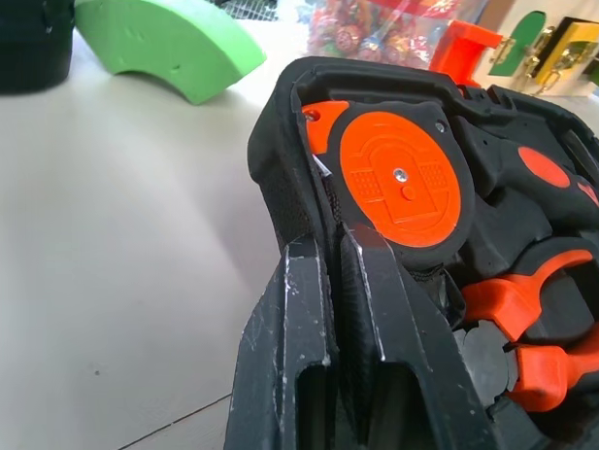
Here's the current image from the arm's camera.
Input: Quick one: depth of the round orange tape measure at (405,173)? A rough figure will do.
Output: Around 13 centimetres.
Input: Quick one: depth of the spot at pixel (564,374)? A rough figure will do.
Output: Around 12 centimetres.
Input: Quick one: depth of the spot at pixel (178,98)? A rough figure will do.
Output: Around 26 centimetres.
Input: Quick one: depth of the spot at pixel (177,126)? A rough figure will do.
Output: Around 24 centimetres.
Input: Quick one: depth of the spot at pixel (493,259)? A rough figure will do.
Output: Around 13 centimetres.
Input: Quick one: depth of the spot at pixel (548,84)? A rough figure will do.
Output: Around 48 centimetres.
